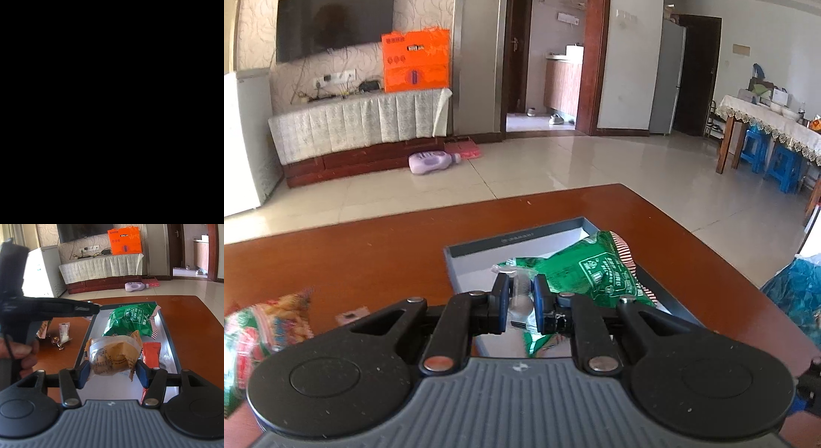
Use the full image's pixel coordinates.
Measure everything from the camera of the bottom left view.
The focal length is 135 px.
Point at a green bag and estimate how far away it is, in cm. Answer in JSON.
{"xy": [130, 321], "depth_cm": 25.8}
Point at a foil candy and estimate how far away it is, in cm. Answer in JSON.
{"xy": [57, 340], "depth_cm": 32.9}
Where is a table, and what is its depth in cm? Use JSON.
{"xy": [201, 330], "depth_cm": 29.4}
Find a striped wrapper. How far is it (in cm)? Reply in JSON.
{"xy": [43, 330], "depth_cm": 32.2}
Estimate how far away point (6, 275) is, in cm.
9.1
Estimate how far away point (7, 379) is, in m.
0.108
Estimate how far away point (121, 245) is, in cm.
150.3
